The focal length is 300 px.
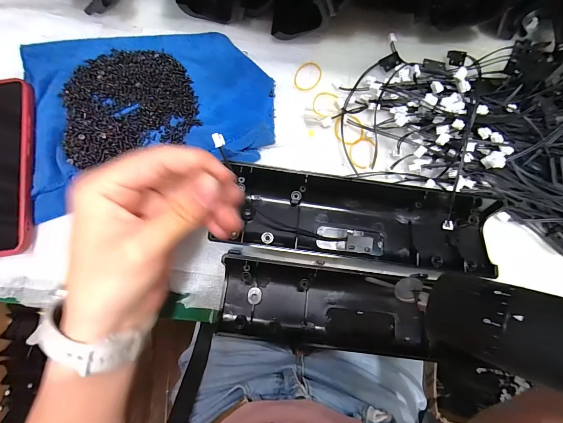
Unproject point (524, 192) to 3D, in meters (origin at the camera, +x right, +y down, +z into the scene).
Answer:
(0.222, -0.017, 0.270)

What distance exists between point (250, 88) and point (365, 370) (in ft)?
1.39

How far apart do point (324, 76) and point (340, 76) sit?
0.02 m

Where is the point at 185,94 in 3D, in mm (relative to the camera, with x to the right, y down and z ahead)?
(-93, -113, 286)

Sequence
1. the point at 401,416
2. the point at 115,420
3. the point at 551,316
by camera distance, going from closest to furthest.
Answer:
the point at 551,316 → the point at 115,420 → the point at 401,416

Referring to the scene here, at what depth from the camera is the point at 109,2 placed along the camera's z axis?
0.31 metres

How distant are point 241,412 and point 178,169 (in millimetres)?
326

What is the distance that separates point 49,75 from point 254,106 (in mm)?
202

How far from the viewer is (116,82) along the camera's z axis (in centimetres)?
28.6

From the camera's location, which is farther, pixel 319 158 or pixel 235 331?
pixel 319 158

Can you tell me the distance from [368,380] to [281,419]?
157 mm

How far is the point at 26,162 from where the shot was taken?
0.26 meters

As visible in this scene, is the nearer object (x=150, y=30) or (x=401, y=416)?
(x=150, y=30)

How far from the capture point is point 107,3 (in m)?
0.29

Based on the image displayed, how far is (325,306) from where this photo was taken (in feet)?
0.87

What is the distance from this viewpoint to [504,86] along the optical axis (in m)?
0.28

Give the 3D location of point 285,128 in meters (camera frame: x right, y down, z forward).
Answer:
(0.004, -0.083, 0.296)

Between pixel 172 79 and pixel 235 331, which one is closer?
pixel 235 331

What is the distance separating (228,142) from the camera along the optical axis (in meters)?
0.28

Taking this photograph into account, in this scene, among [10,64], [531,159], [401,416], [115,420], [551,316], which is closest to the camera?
[551,316]

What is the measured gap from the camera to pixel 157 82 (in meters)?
0.28

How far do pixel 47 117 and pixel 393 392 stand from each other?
1.789ft

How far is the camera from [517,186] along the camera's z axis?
0.886ft
